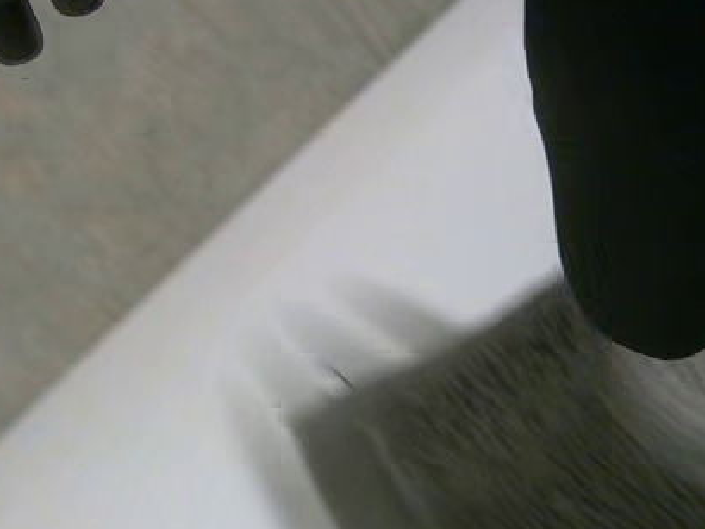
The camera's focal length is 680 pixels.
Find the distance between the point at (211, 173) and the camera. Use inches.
22.4 inches.
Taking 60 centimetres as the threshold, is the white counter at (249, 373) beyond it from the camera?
No.
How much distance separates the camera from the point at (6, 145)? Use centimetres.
49.9 centimetres.
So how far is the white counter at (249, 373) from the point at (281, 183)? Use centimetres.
24.7 centimetres.
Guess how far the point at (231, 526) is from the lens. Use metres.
0.261 metres.
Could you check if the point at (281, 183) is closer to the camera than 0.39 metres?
No.
